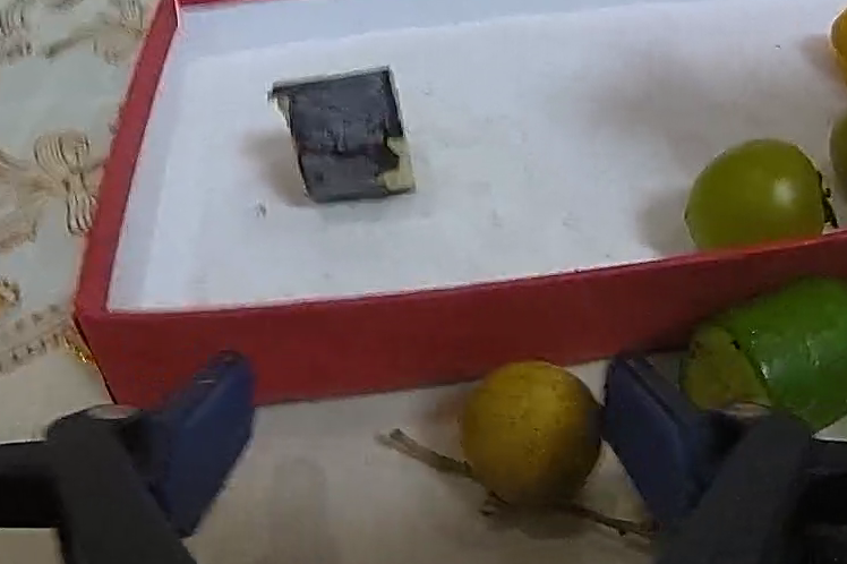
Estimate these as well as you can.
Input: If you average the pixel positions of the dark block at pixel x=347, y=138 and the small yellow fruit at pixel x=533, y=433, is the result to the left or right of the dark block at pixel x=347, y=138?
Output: Right.
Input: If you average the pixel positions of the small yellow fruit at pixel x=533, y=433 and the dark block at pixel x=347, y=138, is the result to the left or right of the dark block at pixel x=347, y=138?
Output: Right.
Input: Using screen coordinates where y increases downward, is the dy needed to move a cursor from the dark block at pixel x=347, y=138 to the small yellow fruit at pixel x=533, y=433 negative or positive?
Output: Positive.
